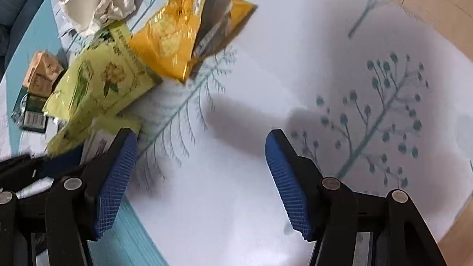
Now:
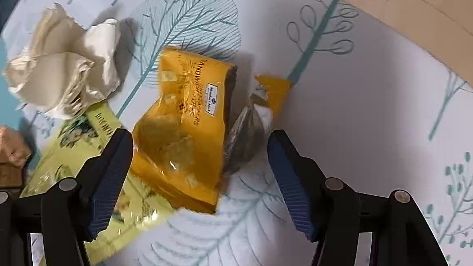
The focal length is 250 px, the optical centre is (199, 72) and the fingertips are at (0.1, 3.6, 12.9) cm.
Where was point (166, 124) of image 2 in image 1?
[167, 21]
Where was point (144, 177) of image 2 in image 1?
[144, 57]
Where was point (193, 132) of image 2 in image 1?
[183, 28]
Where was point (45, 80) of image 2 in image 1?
[84, 0]
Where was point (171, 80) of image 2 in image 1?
out of view
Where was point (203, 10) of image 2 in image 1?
out of view
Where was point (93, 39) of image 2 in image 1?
out of view
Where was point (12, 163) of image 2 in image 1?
[47, 75]
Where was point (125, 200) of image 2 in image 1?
[121, 76]
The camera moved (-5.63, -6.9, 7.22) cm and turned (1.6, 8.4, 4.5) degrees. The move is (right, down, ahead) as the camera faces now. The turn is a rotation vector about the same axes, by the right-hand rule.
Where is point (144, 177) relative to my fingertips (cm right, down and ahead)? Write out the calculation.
In image 1: (144, 57)
Lens distortion: too large to triangulate
Estimated depth ≈ 14.1 cm
Right of the camera ≈ -3.4 cm
Down from the camera ≈ 6.5 cm
From the fingertips = (right, down, depth) − fingertips = (-3.4, 6.5, 14.1) − (0.1, 3.6, 12.9) = (-3.5, 2.9, 1.2) cm
Would closing now pinch that exact spot? no
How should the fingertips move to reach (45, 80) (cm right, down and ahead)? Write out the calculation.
In image 1: (84, 0)
Lens distortion: too large to triangulate
Estimated depth ≈ 16.8 cm
Right of the camera ≈ -12.1 cm
Down from the camera ≈ 0.6 cm
From the fingertips = (right, down, depth) − fingertips = (-12.1, 0.6, 16.8) − (0.1, 3.6, 12.9) = (-12.2, -3.0, 3.9) cm
Would closing now pinch that exact spot? no
